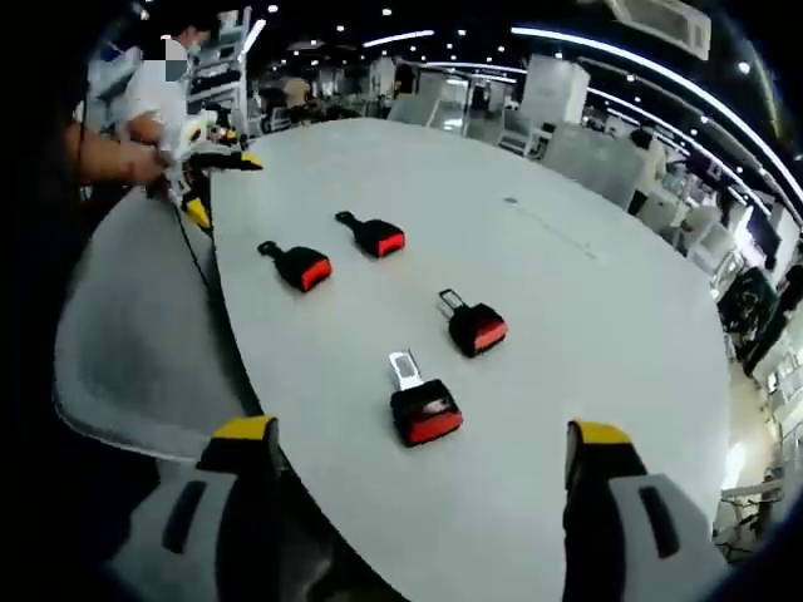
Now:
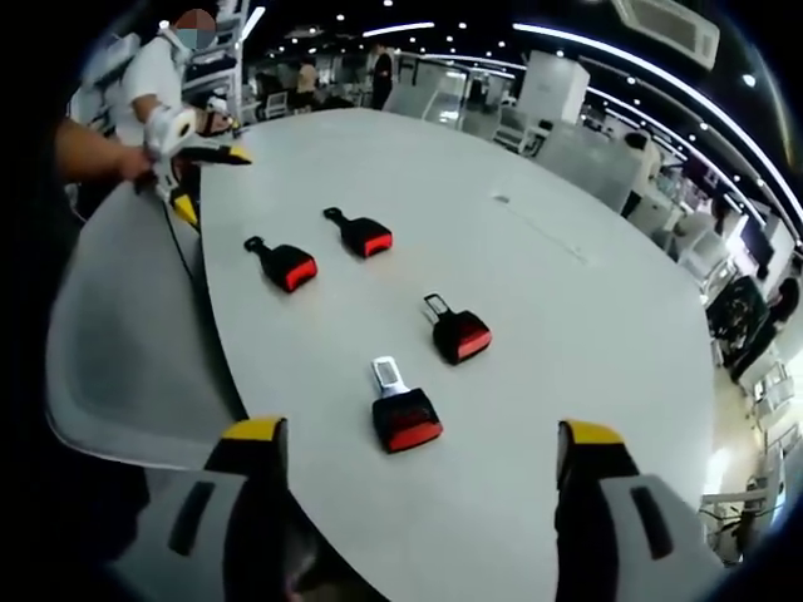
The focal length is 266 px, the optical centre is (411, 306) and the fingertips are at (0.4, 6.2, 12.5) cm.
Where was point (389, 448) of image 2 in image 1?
[409, 441]
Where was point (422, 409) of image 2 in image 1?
[441, 401]
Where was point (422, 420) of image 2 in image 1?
[441, 412]
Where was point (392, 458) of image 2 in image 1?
[411, 451]
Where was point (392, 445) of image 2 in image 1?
[411, 438]
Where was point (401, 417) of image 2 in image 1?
[420, 409]
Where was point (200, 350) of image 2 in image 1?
[214, 350]
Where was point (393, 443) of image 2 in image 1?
[412, 436]
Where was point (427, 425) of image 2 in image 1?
[447, 417]
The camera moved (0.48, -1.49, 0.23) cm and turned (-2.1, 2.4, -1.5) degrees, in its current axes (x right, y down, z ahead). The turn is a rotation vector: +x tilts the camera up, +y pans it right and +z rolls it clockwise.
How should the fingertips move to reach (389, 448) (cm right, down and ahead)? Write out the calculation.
Same point in image 1: (409, 441)
Lens distortion: too large to triangulate
Depth by eye ≈ 19.4 cm
Right of the camera ≈ -1.8 cm
Down from the camera ≈ 11.6 cm
Offset = (right, down, depth) − fingertips = (-1.8, 11.6, 19.4) − (0.4, 6.2, 12.5) = (-2.2, 5.4, 6.9) cm
Between the fingers? no
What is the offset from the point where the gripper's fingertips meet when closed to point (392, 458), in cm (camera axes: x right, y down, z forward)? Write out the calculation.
Same point in image 1: (411, 451)
Lens distortion: too large to triangulate
Depth by eye ≈ 19.5 cm
Right of the camera ≈ -1.6 cm
Down from the camera ≈ 12.7 cm
Offset = (right, down, depth) − fingertips = (-1.6, 12.7, 19.5) − (0.4, 6.2, 12.5) = (-2.0, 6.5, 7.0) cm
Between the fingers? no
